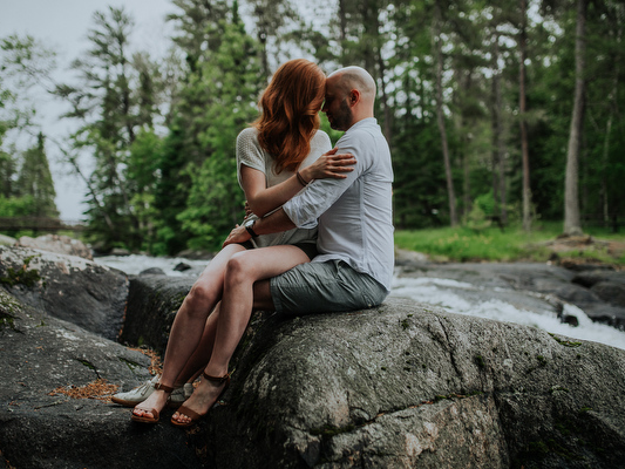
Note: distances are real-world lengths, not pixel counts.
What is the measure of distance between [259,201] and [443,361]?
4.52 feet

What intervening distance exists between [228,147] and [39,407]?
48.5ft

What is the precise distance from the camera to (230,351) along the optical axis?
212 cm

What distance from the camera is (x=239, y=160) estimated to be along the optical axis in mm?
2458

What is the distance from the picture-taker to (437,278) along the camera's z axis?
9860 millimetres

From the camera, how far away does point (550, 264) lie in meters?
11.9

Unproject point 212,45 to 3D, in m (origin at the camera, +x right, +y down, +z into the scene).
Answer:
(-5.78, -10.98, 23.20)

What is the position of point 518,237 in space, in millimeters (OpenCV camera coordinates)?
(8645, 124, 16671)

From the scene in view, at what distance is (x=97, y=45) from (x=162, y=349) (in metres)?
29.4

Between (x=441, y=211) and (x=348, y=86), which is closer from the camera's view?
(x=348, y=86)

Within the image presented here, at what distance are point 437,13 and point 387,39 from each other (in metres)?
3.10

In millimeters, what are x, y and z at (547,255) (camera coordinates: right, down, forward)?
(7718, 676, 13092)

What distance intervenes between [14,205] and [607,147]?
148 feet

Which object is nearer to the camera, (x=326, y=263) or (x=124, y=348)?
(x=326, y=263)

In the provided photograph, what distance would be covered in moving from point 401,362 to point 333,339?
0.39 metres

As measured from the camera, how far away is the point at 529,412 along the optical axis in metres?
2.18

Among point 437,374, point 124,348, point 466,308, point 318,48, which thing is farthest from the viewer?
point 318,48

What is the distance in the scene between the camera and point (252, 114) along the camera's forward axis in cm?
1621

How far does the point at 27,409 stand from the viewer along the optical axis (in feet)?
7.06

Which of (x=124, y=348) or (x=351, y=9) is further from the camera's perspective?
(x=351, y=9)

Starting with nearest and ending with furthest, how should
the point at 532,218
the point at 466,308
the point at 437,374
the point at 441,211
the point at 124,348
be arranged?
1. the point at 437,374
2. the point at 124,348
3. the point at 466,308
4. the point at 532,218
5. the point at 441,211

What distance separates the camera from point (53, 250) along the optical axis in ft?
33.3

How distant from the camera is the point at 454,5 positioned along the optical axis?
2148 cm
